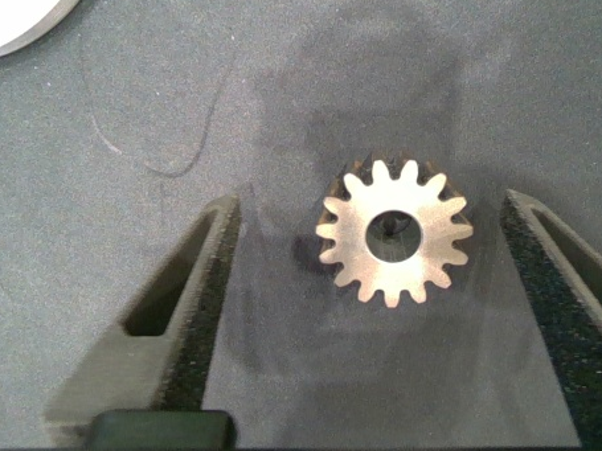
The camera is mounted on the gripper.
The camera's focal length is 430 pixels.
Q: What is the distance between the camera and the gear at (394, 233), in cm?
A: 12.4 cm or so.
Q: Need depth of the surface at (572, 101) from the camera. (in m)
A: About 0.120 m.
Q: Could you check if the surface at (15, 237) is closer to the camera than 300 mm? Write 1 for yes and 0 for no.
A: 1
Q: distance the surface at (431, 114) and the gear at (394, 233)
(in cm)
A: ~3.8 cm
